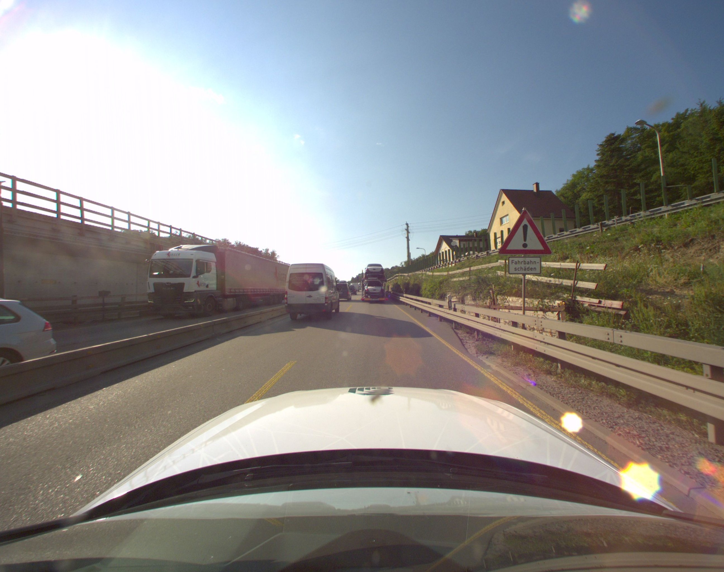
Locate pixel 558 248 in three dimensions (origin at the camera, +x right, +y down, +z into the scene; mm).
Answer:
(10220, -1861, 14441)

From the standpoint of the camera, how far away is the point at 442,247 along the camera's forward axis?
59489 mm

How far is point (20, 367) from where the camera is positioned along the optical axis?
3.80m

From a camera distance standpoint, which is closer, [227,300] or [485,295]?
[485,295]

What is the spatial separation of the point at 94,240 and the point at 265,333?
13.6 meters

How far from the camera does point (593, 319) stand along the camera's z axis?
638cm

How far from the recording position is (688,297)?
210 inches

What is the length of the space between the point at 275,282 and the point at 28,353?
20928 mm

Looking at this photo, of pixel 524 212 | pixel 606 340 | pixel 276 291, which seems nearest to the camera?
pixel 606 340

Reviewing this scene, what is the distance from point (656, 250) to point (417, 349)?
852 centimetres

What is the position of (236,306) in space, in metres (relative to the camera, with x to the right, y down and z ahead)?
(-8.65, 1.45, 17.99)

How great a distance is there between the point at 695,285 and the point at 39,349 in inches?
489

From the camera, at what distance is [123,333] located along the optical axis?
373 inches

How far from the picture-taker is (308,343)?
7476mm

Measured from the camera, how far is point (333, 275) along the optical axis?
14528 millimetres

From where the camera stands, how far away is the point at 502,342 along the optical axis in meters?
7.05

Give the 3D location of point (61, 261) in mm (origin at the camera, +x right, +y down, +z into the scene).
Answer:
(-16105, -1203, 14251)

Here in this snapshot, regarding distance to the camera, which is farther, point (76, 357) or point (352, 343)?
point (352, 343)

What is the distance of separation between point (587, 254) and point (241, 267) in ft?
63.9

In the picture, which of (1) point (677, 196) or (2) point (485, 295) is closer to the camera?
(2) point (485, 295)

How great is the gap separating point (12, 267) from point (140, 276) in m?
14.6

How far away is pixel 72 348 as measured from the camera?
5212 millimetres

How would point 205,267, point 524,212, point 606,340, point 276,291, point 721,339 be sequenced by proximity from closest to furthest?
point 606,340
point 721,339
point 524,212
point 205,267
point 276,291
